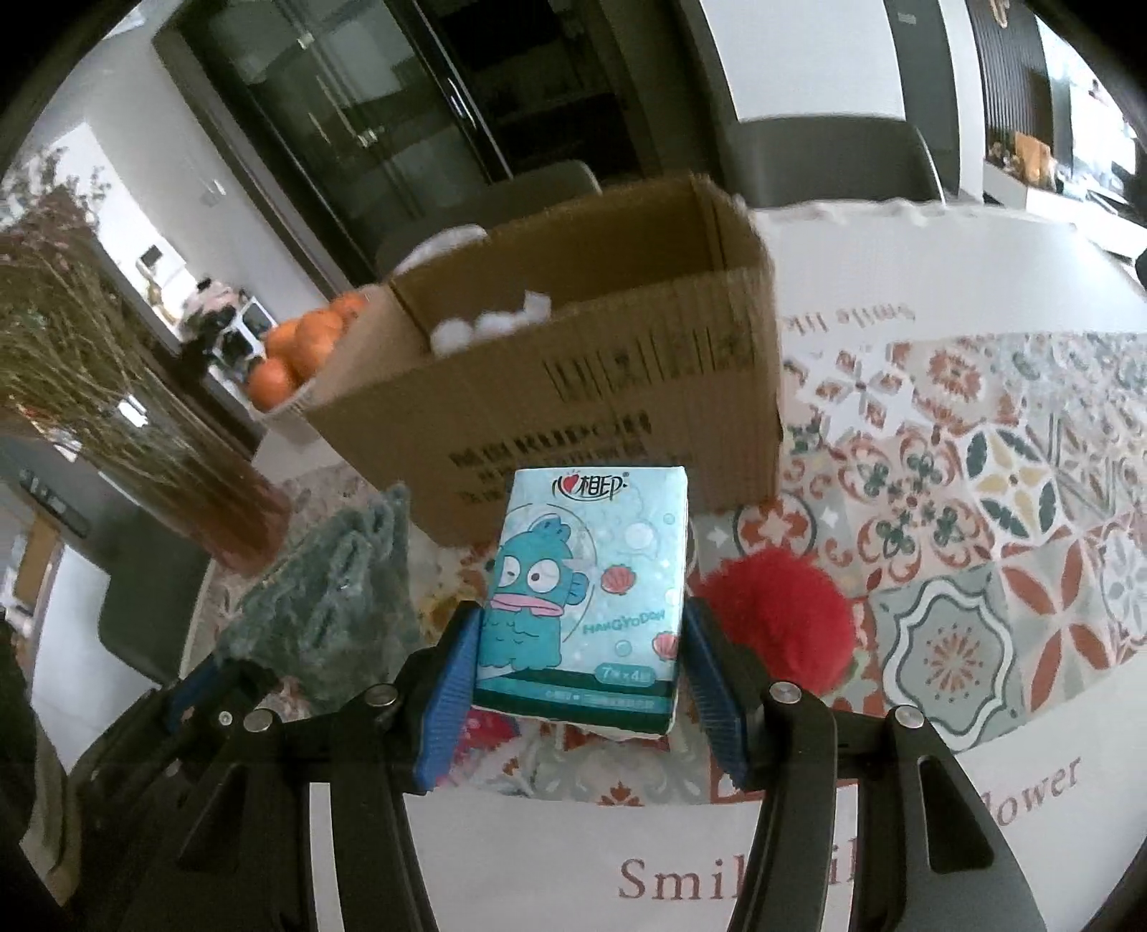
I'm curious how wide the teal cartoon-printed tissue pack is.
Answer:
5.0 centimeters
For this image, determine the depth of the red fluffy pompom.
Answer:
15.3 centimeters
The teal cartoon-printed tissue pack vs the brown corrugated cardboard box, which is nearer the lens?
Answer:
the teal cartoon-printed tissue pack
